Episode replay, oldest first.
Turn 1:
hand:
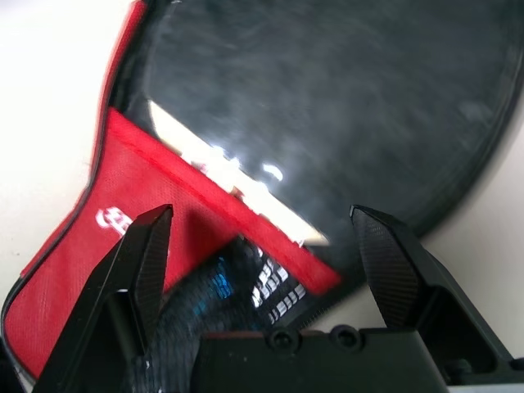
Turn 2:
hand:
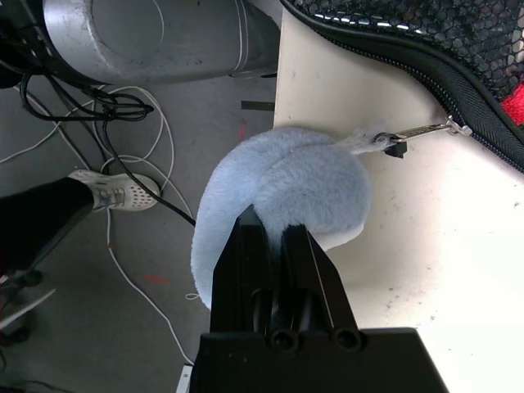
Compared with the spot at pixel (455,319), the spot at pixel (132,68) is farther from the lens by 5.6 centimeters.
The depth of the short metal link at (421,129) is 19.8 centimeters.
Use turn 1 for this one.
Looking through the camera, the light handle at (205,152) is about 16.4 centimeters away.
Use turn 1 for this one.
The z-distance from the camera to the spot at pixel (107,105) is 16.6 centimeters.
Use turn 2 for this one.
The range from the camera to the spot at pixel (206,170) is 104.5 centimeters.
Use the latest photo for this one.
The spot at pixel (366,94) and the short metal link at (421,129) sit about 4.0 centimeters from each other.
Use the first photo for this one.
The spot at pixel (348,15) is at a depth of 14.8 centimeters.
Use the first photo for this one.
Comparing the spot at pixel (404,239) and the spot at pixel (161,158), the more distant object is the spot at pixel (161,158).
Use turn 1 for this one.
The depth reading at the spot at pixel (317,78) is 15.2 centimeters.
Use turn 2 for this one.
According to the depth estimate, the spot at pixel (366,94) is 19.9 centimeters from the camera.
